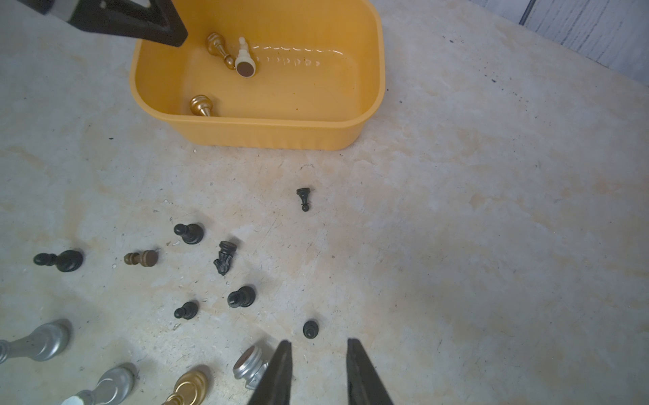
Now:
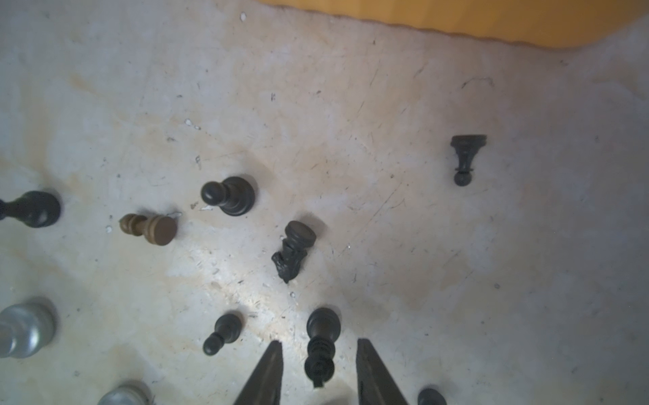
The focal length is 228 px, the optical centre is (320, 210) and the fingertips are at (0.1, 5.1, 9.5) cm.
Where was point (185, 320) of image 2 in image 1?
[161, 313]
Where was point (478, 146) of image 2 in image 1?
[308, 192]
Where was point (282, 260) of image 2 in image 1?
[219, 262]
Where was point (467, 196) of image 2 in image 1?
[311, 216]
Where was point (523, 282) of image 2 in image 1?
[345, 252]
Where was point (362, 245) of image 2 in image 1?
[263, 248]
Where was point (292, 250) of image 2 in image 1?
[224, 254]
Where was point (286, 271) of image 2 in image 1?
[222, 268]
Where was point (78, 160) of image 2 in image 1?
[97, 230]
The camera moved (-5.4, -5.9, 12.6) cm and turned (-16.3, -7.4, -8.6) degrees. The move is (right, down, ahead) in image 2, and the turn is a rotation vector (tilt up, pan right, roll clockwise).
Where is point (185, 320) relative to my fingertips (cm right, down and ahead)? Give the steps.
In image 1: (161, 313)
Lens distortion: small
With the camera's turn undone = (161, 313) rotated by (16.3, 7.4, 8.6) degrees = (203, 219)
Disparity in y = 219 - 320 = -101 px
Pixels from centre = 219 - 210 = 9 px
Depth = (focal length × move down - pixels from centre × move ahead) / disparity = (228 × (-5.9) - 9 × 12.6) / (-101) = (-1345.2 - 113.4) / (-101) = -1458.6 / (-101) = 14.4 cm
Right of the camera ≈ -8.6 cm
Down from the camera ≈ 6.5 cm
Offset = (right, down, depth) - fingertips = (-8.6, 6.5, 14.4) - (0.1, 5.1, 9.5) = (-8.7, 1.4, 4.9) cm
Between the fingers? no
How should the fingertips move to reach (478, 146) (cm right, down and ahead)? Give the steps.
In image 1: (308, 192)
Lens distortion: small
With the camera's turn undone = (308, 192) rotated by (16.3, 7.4, 8.6) degrees = (346, 124)
Disparity in x = 346 - 478 = -132 px
Pixels from centre = 346 - 320 = 26 px
Depth = (focal length × move right - pixels from centre × move ahead) / disparity = (228 × (-5.4) - 26 × 12.6) / (-132) = (-1231.2 - 327.6) / (-132) = -1558.8 / (-132) = 11.8 cm
Right of the camera ≈ 8.2 cm
Down from the camera ≈ -3.1 cm
Offset = (right, down, depth) - fingertips = (8.2, -3.1, 11.8) - (0.1, 5.1, 9.5) = (8.1, -8.2, 2.3) cm
Between the fingers? no
